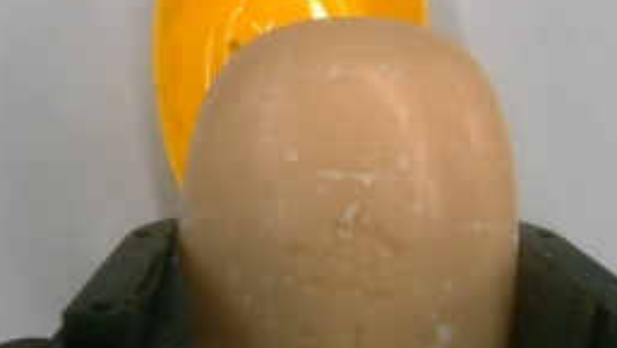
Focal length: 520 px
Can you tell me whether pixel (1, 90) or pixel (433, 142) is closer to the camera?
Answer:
pixel (433, 142)
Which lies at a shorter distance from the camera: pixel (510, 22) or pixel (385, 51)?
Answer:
pixel (385, 51)
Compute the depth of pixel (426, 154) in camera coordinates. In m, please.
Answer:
roughly 0.079 m
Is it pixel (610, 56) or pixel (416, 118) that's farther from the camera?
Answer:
pixel (610, 56)
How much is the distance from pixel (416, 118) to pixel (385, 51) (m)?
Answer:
roughly 0.012 m
